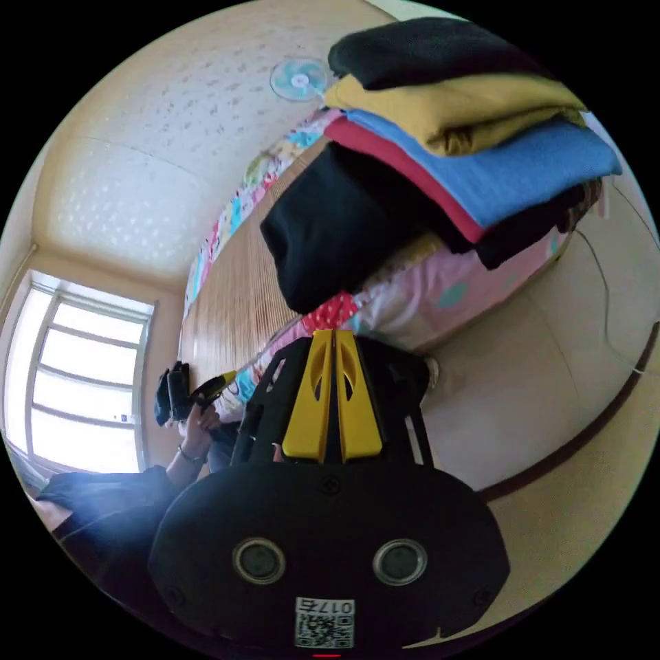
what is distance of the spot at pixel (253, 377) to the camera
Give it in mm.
Estimated at 409 mm.
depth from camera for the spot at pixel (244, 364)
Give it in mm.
460 mm.
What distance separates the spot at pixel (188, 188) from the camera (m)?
Roughly 0.962 m from the viewpoint.
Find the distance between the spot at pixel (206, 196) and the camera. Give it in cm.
Maybe 108.5 cm.
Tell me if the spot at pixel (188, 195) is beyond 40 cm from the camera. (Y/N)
Y
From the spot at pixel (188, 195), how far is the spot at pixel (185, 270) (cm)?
The distance is about 79.7 cm.
